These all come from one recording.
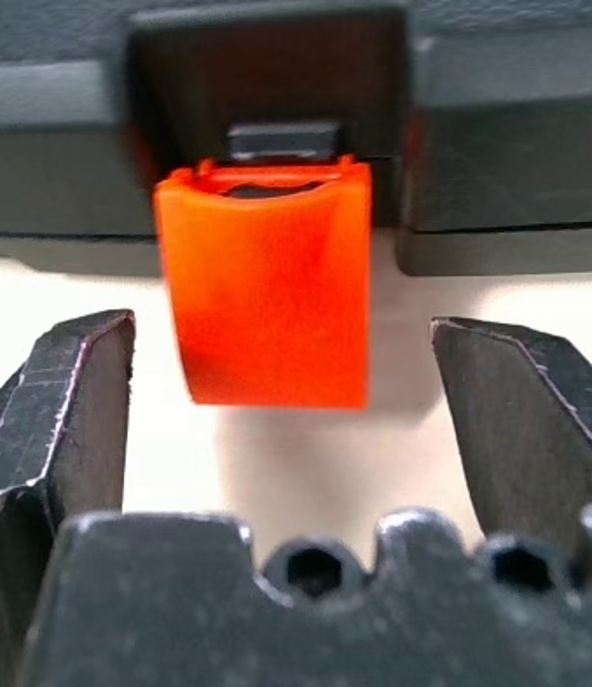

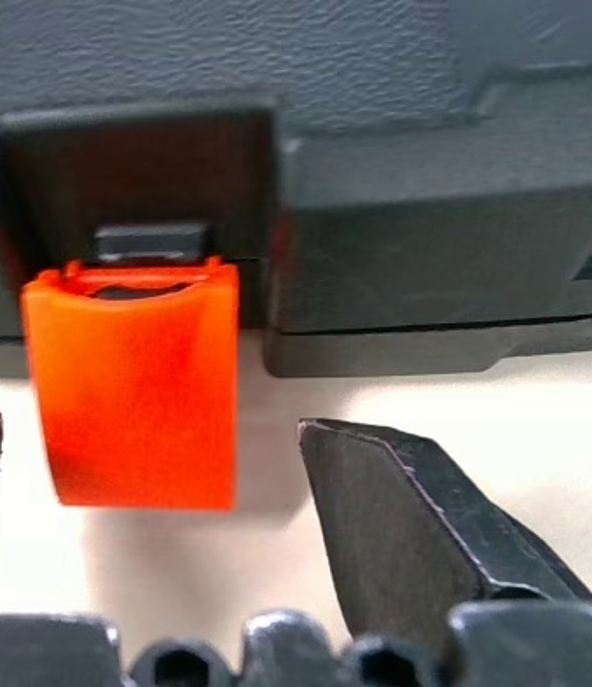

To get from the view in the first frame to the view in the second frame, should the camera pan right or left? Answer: right
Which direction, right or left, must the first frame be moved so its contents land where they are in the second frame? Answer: left
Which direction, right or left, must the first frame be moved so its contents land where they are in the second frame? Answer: left
